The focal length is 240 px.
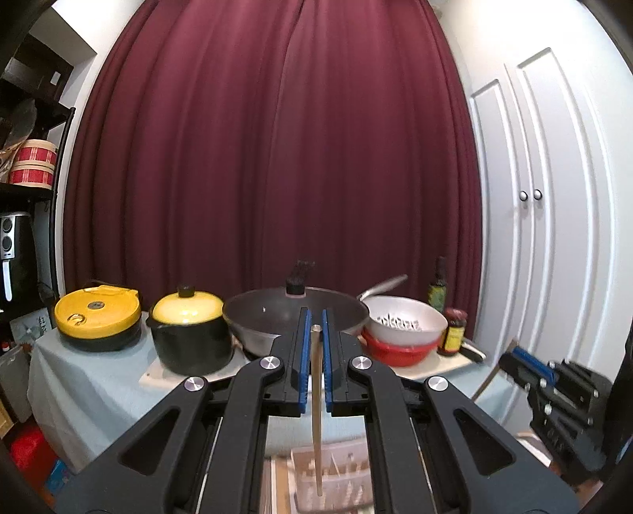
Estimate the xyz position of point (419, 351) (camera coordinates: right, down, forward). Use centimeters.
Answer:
(24.2, 22.6, 50.3)

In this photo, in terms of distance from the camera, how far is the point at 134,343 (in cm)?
51.9

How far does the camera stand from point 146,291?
2.573ft

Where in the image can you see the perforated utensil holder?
(336,480)

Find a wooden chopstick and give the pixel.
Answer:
[316,403]

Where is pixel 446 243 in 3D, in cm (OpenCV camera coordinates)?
(48.1, -4.3, 81.1)

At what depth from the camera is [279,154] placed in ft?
2.625

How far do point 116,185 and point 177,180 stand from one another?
0.303 metres

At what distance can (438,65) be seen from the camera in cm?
71.1

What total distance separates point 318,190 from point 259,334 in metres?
0.581

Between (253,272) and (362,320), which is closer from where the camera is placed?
(362,320)

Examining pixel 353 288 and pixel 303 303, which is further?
pixel 353 288

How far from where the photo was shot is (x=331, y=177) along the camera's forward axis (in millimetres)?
860

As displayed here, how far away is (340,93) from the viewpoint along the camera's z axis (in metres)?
0.816

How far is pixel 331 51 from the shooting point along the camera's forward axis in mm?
749

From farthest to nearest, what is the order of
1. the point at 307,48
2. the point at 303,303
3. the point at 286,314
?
the point at 307,48 > the point at 303,303 > the point at 286,314

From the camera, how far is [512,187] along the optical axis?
67.7 centimetres

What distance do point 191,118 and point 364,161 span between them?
2.348 feet

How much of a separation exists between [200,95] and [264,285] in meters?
0.818
